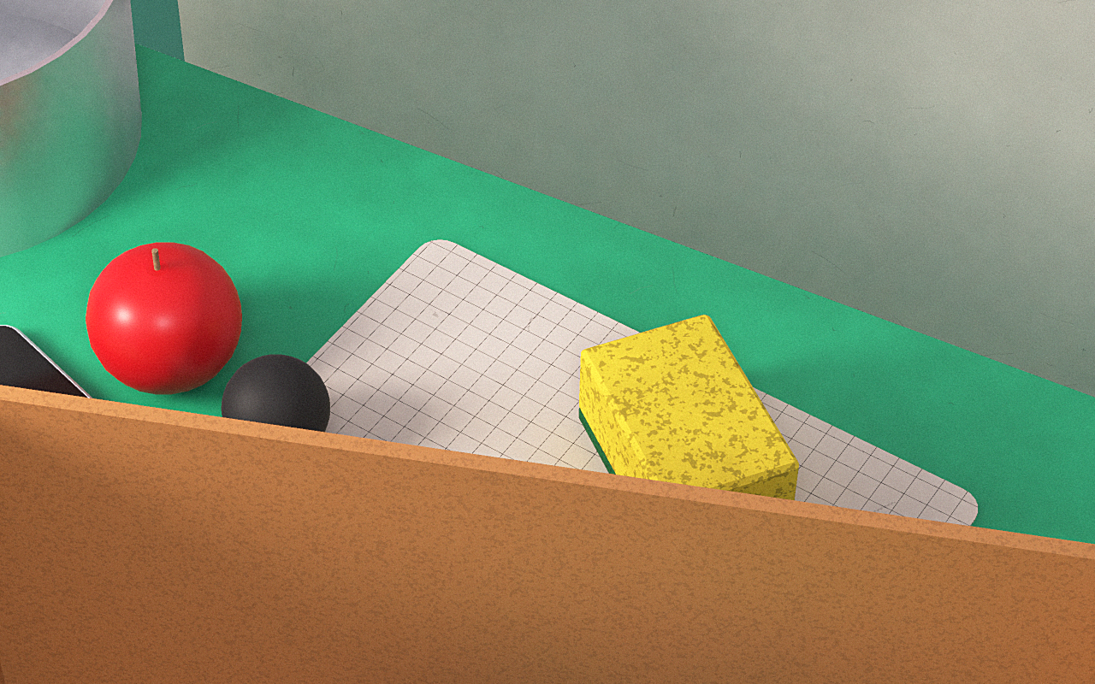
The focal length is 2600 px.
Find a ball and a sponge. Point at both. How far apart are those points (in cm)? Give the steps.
Ball: pixel (277, 393), depth: about 100.3 cm
Sponge: pixel (682, 413), depth: about 99.9 cm
Difference across the image: about 15.6 cm
Depth difference = 100.3 - 99.9 = 0.4 cm
Straight-line distance = sqrt(difference across the image^2 + depth difference^2) = sqrt(15.6^2 + 0.4^2) = 15.6 cm
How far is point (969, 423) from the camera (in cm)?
105.3
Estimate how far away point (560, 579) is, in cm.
84.6
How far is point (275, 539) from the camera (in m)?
0.86
